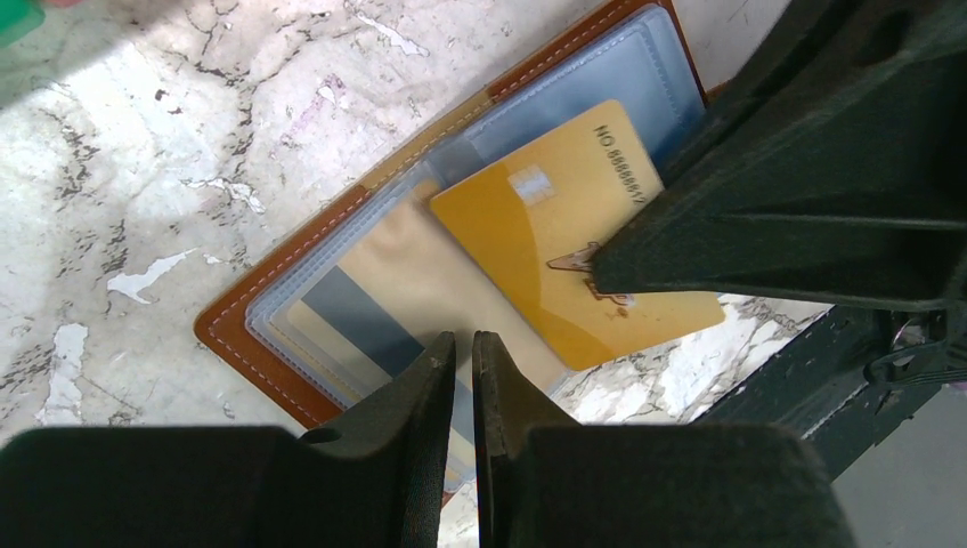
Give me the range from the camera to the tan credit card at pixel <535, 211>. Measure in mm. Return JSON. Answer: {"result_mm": 131}
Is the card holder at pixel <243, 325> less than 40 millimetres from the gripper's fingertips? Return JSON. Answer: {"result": false}
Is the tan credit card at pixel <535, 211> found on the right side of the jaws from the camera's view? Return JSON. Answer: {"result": true}
